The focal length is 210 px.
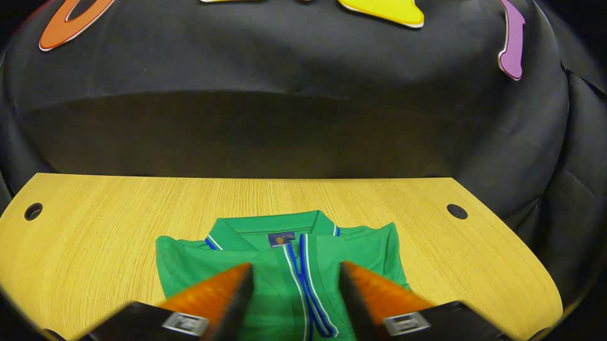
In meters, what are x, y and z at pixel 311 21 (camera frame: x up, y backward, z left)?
(0.224, -0.199, -0.013)

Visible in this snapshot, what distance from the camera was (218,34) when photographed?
7.22 inches

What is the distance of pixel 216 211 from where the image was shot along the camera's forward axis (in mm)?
278

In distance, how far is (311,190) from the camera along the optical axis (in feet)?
1.161

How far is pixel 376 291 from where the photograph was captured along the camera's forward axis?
3.79 inches

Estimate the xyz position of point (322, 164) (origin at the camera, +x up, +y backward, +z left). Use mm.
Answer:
(12, -365, -34)

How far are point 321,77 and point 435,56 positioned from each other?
22.9 centimetres

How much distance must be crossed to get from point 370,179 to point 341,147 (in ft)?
0.403

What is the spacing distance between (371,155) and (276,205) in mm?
208

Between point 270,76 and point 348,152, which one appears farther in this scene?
point 348,152

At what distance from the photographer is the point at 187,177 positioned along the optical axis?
1.045 ft

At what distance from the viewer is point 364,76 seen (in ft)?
0.902

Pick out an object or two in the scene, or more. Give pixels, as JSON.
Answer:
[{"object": "wooden table", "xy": [100, 247]}, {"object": "green polo shirt", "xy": [284, 272]}]

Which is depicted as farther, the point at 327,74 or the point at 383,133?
the point at 383,133

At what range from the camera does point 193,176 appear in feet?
1.057

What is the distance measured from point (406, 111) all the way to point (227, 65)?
1.005 ft

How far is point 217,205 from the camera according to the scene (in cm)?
29.0
